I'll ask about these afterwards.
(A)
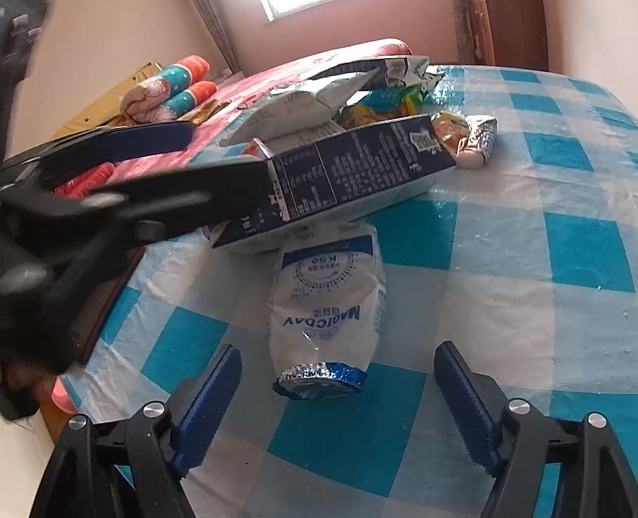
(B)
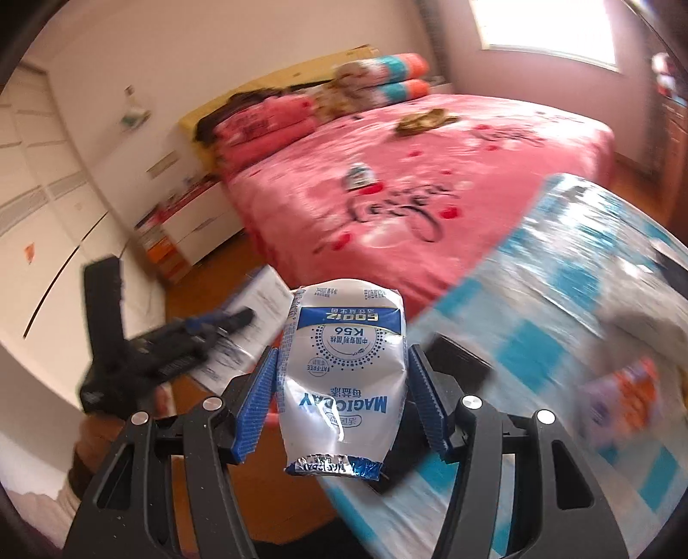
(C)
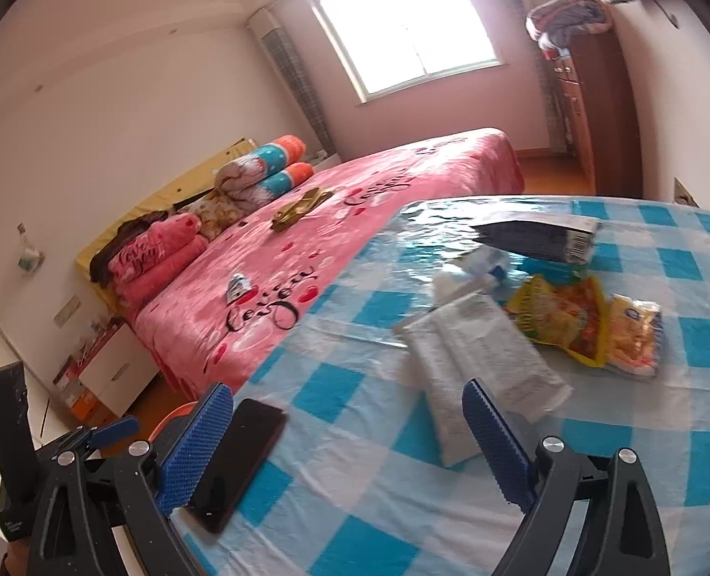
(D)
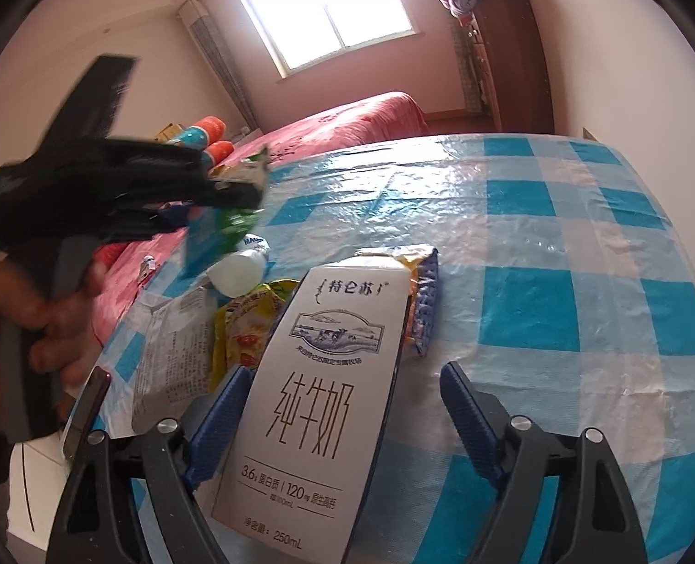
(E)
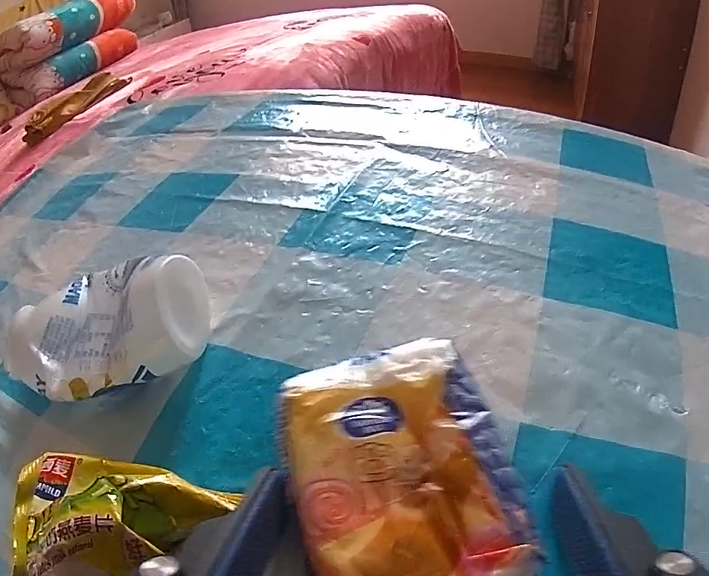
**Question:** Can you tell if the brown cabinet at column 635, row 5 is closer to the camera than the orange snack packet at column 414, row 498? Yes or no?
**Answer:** no

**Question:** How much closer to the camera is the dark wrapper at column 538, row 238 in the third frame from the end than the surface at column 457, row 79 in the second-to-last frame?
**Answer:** 160.8 centimetres

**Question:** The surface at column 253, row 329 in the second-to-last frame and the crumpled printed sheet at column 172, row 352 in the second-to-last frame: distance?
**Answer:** 8.2 centimetres

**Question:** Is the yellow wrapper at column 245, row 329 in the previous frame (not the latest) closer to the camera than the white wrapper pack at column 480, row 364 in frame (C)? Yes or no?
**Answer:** yes

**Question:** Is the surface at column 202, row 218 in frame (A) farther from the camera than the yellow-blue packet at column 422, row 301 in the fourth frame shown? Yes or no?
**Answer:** no

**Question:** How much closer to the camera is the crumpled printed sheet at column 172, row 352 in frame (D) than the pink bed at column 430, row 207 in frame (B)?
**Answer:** 37.7 centimetres

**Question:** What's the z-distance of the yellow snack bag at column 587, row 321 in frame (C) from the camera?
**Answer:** 17.9 centimetres

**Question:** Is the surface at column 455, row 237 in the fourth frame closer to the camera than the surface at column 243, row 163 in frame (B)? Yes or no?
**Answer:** yes

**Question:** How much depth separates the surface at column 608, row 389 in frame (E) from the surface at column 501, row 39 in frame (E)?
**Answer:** 203.5 centimetres

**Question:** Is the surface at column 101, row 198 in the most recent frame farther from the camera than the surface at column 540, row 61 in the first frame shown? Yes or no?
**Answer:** no

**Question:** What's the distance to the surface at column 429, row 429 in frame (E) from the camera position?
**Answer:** 11.2 centimetres

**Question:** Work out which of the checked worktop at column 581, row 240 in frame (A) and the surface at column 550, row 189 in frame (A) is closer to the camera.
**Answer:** the checked worktop at column 581, row 240 in frame (A)

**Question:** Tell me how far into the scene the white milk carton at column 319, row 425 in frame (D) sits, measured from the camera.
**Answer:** 8.5 centimetres

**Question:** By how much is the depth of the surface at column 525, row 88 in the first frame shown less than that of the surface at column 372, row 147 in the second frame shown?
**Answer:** 72.5 centimetres

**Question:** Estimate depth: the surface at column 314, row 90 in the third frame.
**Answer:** 269.9 centimetres

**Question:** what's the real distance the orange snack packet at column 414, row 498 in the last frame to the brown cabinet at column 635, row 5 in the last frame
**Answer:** 149.5 centimetres

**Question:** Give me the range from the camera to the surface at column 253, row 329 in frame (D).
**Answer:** 15.7 centimetres

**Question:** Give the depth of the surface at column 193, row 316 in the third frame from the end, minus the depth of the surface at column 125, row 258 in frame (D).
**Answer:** -32.1 centimetres

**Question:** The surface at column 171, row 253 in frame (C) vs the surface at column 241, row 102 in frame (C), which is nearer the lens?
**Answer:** the surface at column 171, row 253 in frame (C)

